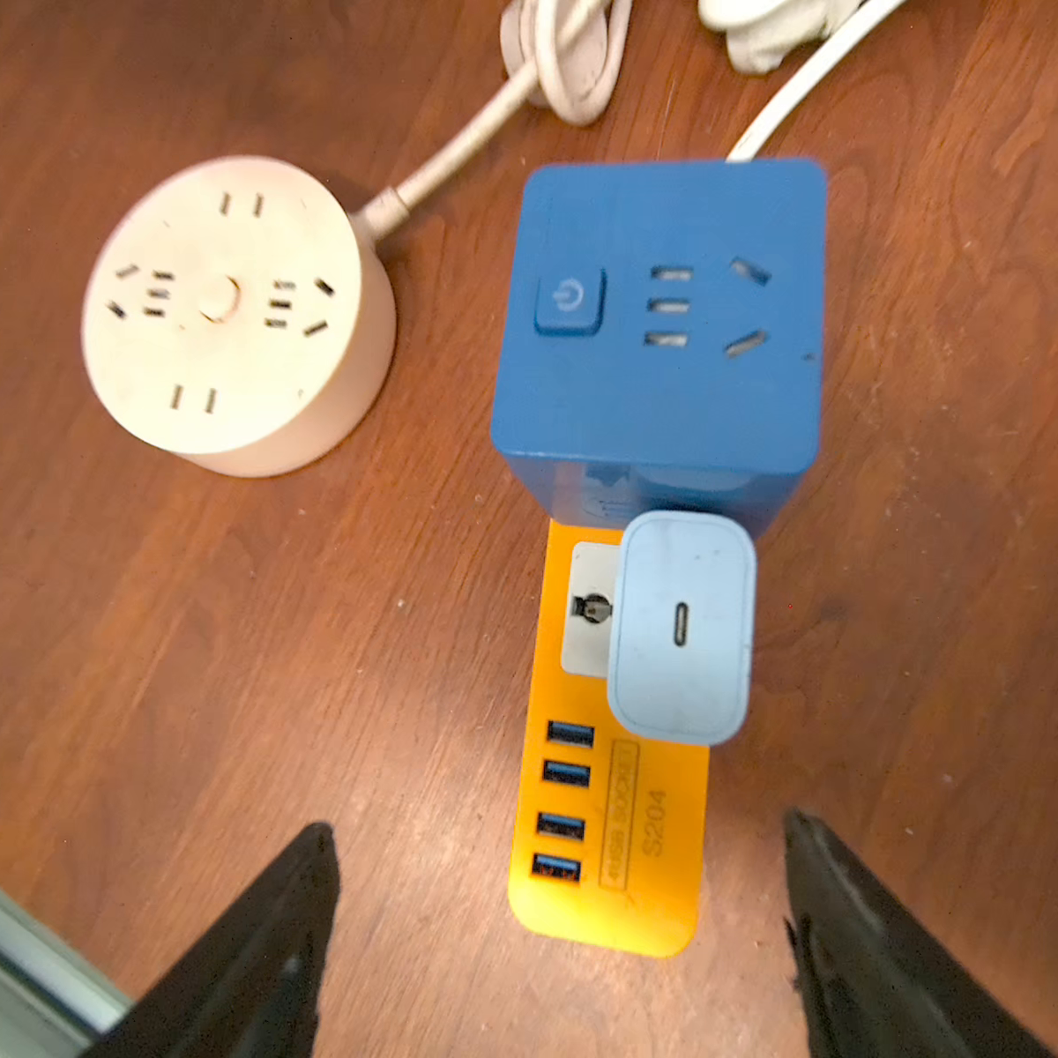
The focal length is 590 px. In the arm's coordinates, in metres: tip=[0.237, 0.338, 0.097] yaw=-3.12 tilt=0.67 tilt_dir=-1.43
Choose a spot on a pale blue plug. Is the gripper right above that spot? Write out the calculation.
Pale blue plug: at (681, 627)
Spot straight below the gripper: (596, 779)
Offset right in the image ≈ 0.019 m
Offset up in the image ≈ 0.036 m
Image right, in the arm's axes = (cos(yaw), sin(yaw)) = (cos(-3.12), sin(-3.12)) = (-1.000, -0.022)
Image up, in the arm's axes = (-sin(yaw), cos(yaw)) = (0.022, -1.000)
Move = offset right × image right + offset up × image up = 0.019 × (-1.000, -0.022) + 0.036 × (0.022, -1.000) = (-0.018, -0.036) m
New position = tip + move = (0.237, 0.338) + (-0.018, -0.036) = (0.219, 0.302) m
Distance to move = √((-0.018)² + (-0.036)²) = 0.040 m
Lined up (within 0.02 m)? 0.040 ≥ 0.02, so no
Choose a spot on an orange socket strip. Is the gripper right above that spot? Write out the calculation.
Orange socket strip: at (651, 823)
Spot straight below the gripper: (596, 779)
Offset right in the image ≈ 0.014 m
Offset up in the image ≈ -0.009 m
Image right, in the arm's axes = (cos(yaw), sin(yaw)) = (cos(-3.12), sin(-3.12)) = (-1.000, -0.022)
Image up, in the arm's axes = (-sin(yaw), cos(yaw)) = (0.022, -1.000)
Move = offset right × image right + offset up × image up = 0.014 × (-1.000, -0.022) + (-0.009) × (0.022, -1.000) = (-0.014, 0.009) m
New position = tip + move = (0.237, 0.338) + (-0.014, 0.009) = (0.223, 0.347) m
Distance to move = √((-0.014)² + 0.009²) = 0.017 m
Lined up (within 0.02 m)? 0.017 < 0.02, so yes
